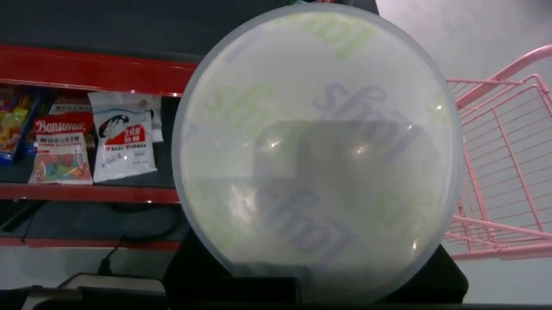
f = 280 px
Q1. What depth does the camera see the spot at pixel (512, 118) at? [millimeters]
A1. 1681 mm

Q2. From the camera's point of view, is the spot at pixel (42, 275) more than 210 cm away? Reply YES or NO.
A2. NO

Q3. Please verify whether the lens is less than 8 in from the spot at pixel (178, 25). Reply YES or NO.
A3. NO

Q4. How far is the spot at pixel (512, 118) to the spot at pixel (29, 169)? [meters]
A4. 2.262 m

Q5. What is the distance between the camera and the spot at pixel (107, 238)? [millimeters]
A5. 995 mm

